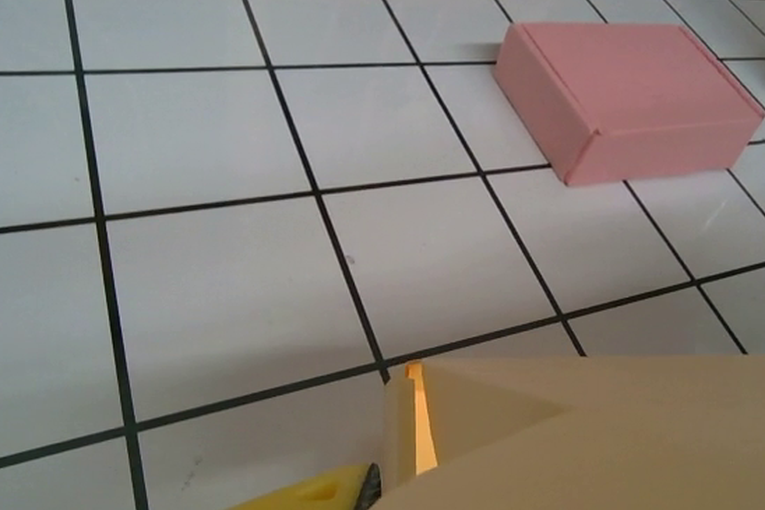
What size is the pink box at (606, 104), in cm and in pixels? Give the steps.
True span ≈ 16.8 cm
Endpoints: (511, 104), (757, 104)
Span in pixels = 757 − 511 = 246 px
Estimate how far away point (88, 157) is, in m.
0.260
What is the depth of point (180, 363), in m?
0.219
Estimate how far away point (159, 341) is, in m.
0.221
